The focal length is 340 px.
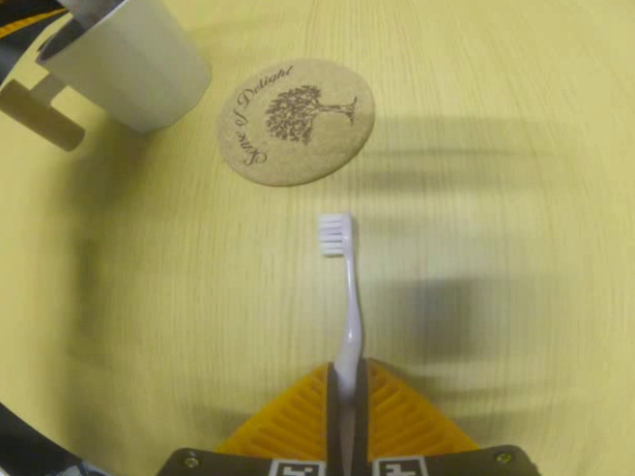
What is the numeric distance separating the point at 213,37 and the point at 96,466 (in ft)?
1.454

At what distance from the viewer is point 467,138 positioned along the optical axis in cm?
17.3

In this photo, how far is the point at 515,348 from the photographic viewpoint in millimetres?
145

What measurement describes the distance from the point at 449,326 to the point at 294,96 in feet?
0.589

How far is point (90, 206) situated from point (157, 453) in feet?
0.717

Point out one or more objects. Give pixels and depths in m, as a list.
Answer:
- white plastic toothbrush (353, 336): 0.157 m
- white cup (133, 60): 0.153 m

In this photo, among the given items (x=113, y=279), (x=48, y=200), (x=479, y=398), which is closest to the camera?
(x=479, y=398)

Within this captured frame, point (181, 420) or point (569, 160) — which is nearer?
point (569, 160)

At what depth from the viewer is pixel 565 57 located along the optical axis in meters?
0.165

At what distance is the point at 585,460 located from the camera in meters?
0.113

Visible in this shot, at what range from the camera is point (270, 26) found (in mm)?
229

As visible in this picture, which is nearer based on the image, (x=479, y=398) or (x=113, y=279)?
(x=479, y=398)

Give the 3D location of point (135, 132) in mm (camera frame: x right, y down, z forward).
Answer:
(-146, -98, 234)

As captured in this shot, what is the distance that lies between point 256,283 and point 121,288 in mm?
104

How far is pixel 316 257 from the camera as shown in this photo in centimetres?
17.8

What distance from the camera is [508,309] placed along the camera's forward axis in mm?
150

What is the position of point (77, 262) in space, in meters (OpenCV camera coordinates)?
(-0.192, 0.017, 0.222)

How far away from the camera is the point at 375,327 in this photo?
6.45 inches
